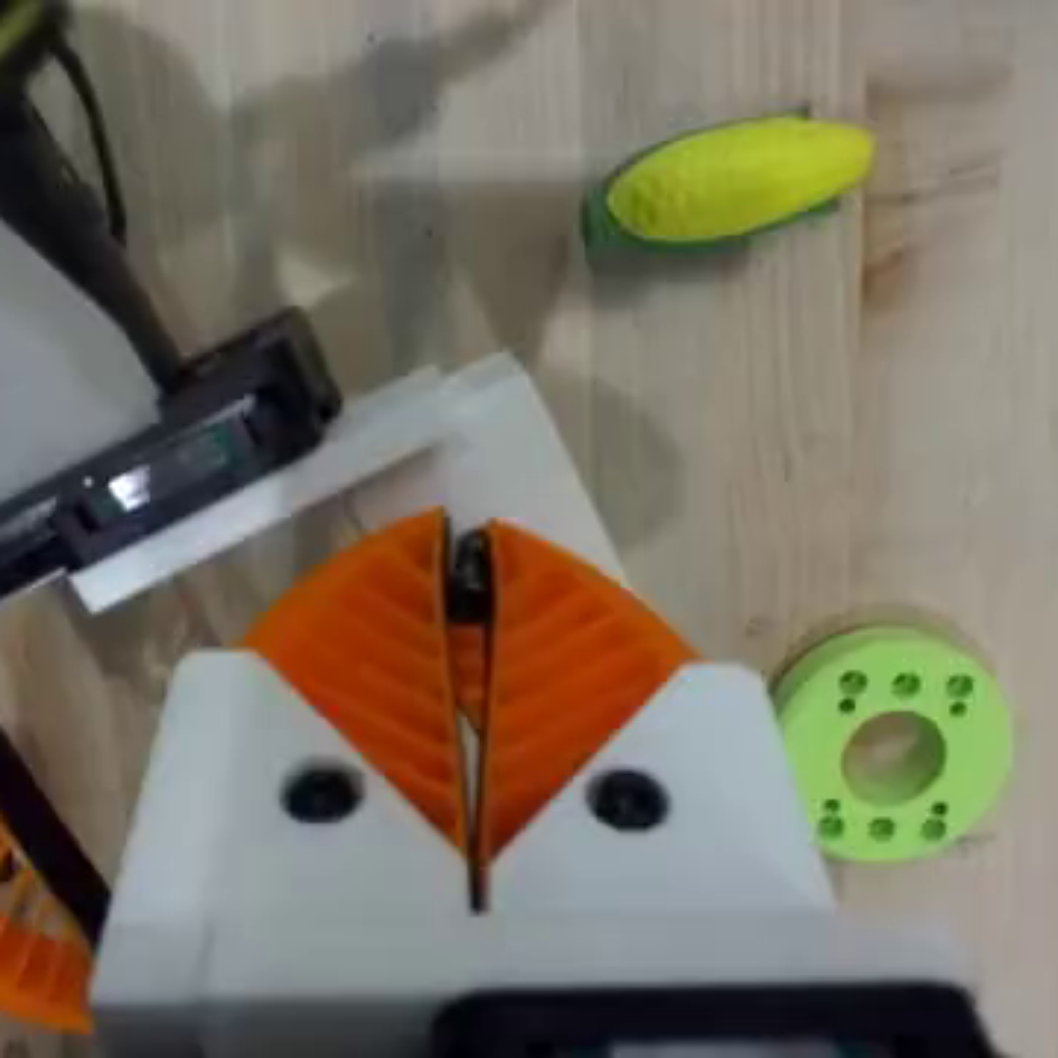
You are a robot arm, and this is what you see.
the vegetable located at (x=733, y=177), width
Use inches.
Maybe 1.5 in.

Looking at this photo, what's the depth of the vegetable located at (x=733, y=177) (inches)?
The camera is 13.2 in from the vegetable located at (x=733, y=177).

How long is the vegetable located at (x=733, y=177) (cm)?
Around 9.1 cm, longest side.

